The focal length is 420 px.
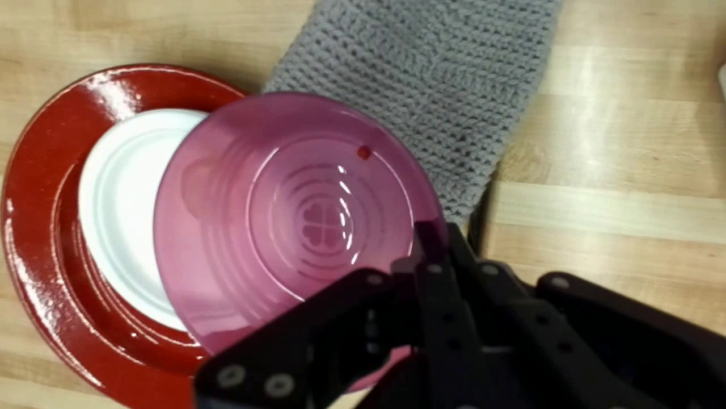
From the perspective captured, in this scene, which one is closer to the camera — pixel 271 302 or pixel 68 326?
pixel 271 302

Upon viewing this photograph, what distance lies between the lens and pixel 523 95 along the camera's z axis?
234mm

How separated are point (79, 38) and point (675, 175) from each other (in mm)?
384

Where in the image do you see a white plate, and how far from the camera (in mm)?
[125,221], 279 mm

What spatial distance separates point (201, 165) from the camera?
18.6 centimetres

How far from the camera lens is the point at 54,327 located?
301 mm

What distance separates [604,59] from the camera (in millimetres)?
233

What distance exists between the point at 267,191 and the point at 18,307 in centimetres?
28.8

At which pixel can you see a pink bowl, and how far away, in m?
[317,198], 0.195 m

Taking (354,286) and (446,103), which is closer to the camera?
(354,286)

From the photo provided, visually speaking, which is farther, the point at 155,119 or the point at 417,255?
the point at 155,119

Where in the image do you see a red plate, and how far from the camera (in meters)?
(33,227), 0.286 meters

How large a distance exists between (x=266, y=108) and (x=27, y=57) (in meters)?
0.225

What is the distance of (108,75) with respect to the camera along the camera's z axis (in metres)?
0.250

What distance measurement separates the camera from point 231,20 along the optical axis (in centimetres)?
25.7

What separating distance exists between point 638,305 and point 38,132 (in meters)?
0.328

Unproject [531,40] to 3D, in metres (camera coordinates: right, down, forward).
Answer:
(0.091, -0.089, 0.225)

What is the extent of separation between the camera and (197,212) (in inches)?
7.51

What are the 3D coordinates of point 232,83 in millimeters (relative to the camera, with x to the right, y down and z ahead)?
(-83, -77, 265)

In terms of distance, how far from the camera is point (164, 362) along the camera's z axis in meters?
0.303
